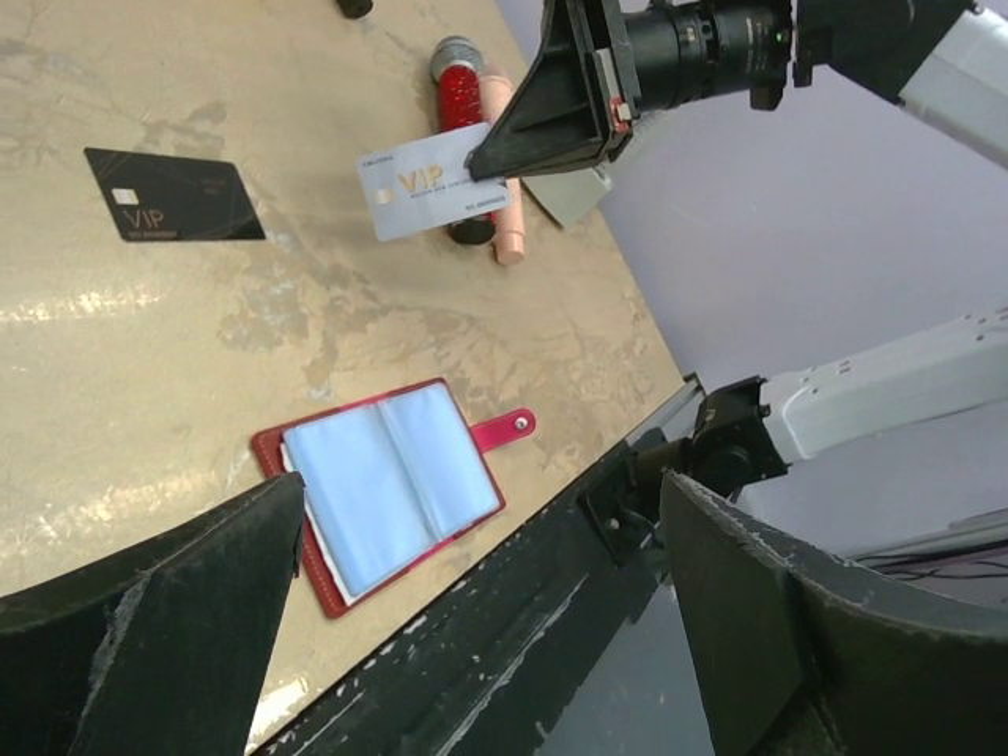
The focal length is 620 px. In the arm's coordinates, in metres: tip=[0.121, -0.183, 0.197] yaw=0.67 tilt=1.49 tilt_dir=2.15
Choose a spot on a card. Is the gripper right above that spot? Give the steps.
Card: pixel (418, 185)
Where the gripper would land: (165, 618)
Offset right in the image ≈ 0.041 m
Offset up in the image ≈ 0.246 m
Image right, in the arm's axes = (cos(yaw), sin(yaw)) = (cos(0.67), sin(0.67)) = (0.784, 0.621)
Image up, in the arm's axes = (-sin(yaw), cos(yaw)) = (-0.621, 0.784)
Move = offset right * image right + offset up * image up = 0.041 * (0.784, 0.621) + 0.246 * (-0.621, 0.784) = (-0.121, 0.218) m
Target = tip + move = (0.121, -0.183) + (-0.121, 0.218) = (0.000, 0.035) m
Distance to move = sqrt((-0.121)^2 + 0.218^2) = 0.249 m
Lined up (within 0.02 m)? 0.249 >= 0.02, so no
